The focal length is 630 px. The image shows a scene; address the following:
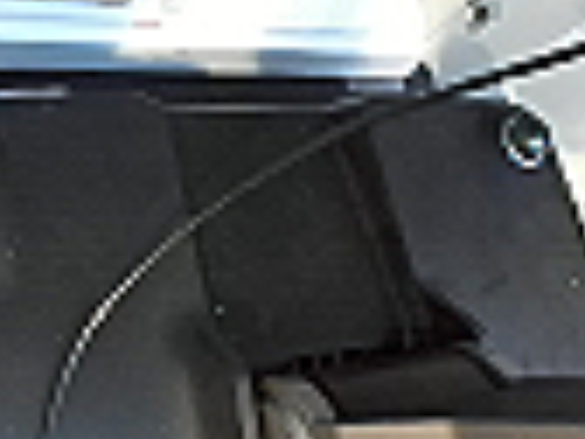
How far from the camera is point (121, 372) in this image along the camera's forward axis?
1.323ft

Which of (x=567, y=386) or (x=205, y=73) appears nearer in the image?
(x=567, y=386)

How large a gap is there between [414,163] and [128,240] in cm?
29.1

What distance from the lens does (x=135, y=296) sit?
0.431 meters

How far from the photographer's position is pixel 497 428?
0.266 metres

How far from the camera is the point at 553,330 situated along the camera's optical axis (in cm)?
60.4

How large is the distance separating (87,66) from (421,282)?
1.544 ft

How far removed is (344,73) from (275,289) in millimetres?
512

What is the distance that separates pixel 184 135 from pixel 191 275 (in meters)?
0.153

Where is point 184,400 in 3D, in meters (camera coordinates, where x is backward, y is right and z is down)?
(-0.410, -0.073, 0.123)

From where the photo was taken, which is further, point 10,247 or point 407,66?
point 407,66

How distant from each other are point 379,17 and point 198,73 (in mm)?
273

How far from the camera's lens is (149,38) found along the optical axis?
29.06 inches

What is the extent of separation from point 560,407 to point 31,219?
34.1 centimetres

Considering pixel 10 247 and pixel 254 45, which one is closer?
pixel 10 247

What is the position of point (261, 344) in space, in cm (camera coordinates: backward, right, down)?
(-48.5, -2.5, 9.9)

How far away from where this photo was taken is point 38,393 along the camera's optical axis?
1.228 ft

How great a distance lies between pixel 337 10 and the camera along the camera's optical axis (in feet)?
2.913

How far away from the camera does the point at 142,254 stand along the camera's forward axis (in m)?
0.445

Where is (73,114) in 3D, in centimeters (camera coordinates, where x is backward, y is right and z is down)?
(-46.5, -16.6, -7.9)

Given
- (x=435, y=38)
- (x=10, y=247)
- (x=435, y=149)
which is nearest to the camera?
(x=10, y=247)

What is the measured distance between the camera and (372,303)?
0.554m

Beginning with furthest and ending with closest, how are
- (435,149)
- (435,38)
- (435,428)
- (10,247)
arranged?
(435,38) → (435,149) → (10,247) → (435,428)
